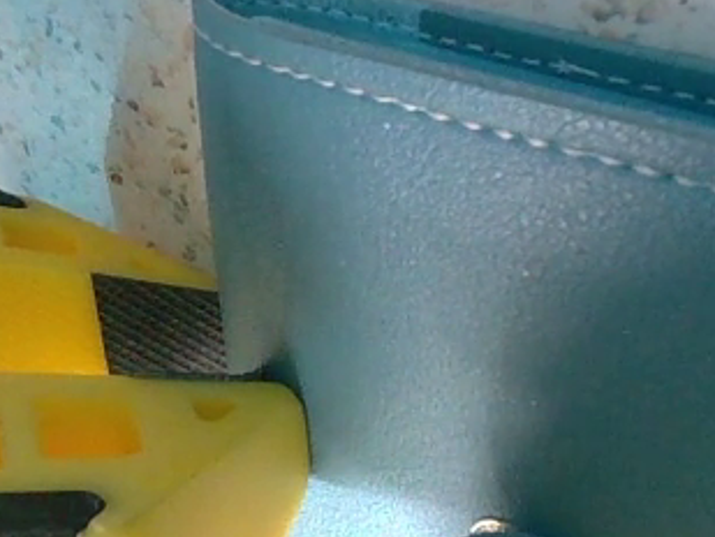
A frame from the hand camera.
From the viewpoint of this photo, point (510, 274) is 8.0 cm away.
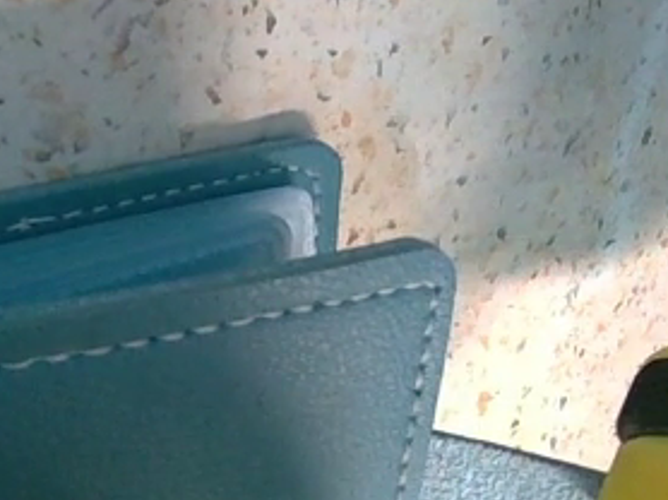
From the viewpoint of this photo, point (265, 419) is 8.3 cm away.
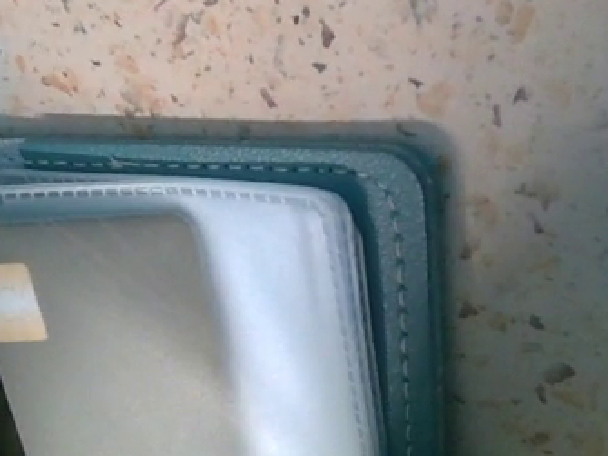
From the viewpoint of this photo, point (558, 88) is 6.7 cm away.
